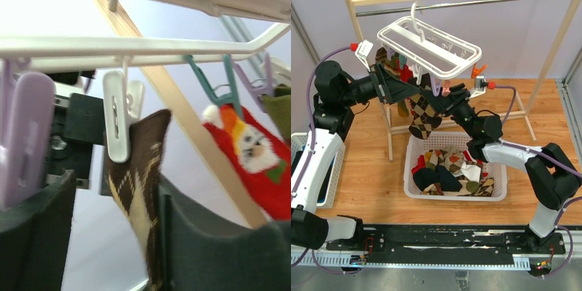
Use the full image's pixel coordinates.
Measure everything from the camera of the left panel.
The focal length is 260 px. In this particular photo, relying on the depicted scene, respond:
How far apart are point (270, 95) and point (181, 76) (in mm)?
473

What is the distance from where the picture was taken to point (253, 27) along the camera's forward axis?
0.685 meters

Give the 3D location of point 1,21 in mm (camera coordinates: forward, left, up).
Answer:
(653, 380, 328)

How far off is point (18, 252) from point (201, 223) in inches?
2.01

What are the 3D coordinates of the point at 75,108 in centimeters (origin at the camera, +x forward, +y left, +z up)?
(25.7, 7.0, 3.7)

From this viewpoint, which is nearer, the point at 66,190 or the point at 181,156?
the point at 66,190

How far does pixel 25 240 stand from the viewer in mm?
66

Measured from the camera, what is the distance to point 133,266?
2.297ft

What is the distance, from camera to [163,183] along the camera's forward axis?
12.2cm

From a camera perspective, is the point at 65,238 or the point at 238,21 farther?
the point at 238,21

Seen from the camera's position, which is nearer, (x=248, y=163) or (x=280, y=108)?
(x=248, y=163)

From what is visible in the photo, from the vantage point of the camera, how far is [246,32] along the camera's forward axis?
2.323ft

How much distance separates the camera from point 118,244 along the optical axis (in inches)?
27.46

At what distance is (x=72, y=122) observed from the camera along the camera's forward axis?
25.2 cm

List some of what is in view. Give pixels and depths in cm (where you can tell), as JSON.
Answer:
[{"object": "hanging argyle sock", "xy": [140, 182]}, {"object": "red sock", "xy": [270, 170], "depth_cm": 21.6}]

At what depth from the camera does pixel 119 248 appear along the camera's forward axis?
27.47 inches

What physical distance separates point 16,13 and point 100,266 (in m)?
0.710

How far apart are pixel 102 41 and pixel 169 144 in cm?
57.6
